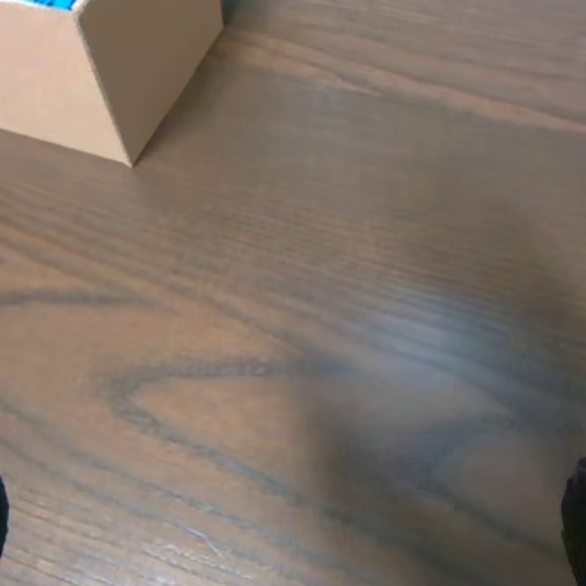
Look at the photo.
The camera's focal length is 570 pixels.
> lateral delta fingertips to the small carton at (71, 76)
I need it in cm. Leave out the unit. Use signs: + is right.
-10.5
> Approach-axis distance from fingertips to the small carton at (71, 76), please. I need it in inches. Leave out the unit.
9.0
